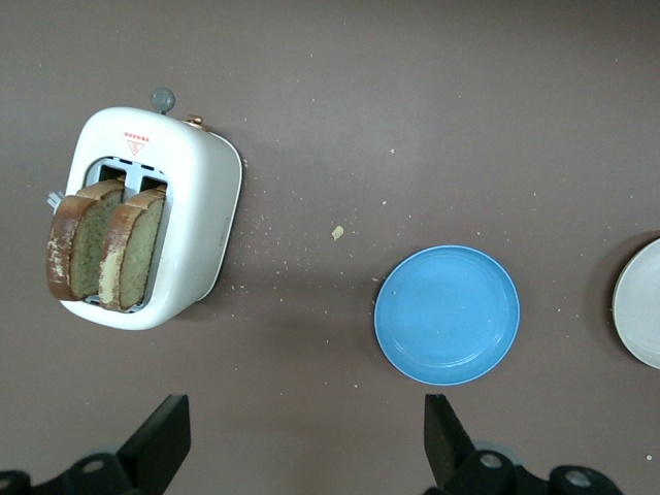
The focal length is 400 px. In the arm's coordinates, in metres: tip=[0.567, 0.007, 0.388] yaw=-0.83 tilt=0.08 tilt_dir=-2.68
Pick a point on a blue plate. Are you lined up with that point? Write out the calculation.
Blue plate: at (448, 306)
Where the gripper would land: (332, 250)
Offset right in the image ≈ 0.160 m
Offset up in the image ≈ -0.081 m
Image right, in the arm's axes = (cos(yaw), sin(yaw)) = (cos(-0.83), sin(-0.83)) = (0.675, -0.738)
Image up, in the arm's axes = (-sin(yaw), cos(yaw)) = (0.738, 0.675)
Move = offset right × image right + offset up × image up = 0.160 × (0.675, -0.738) + (-0.081) × (0.738, 0.675) = (0.048, -0.173) m
Goal = tip + move = (0.567, 0.007) + (0.048, -0.173) = (0.615, -0.166) m
Length of the move = √(0.048² + (-0.173)²) = 0.180 m
Lined up (within 0.02 m)? 0.180 ≥ 0.02, so no
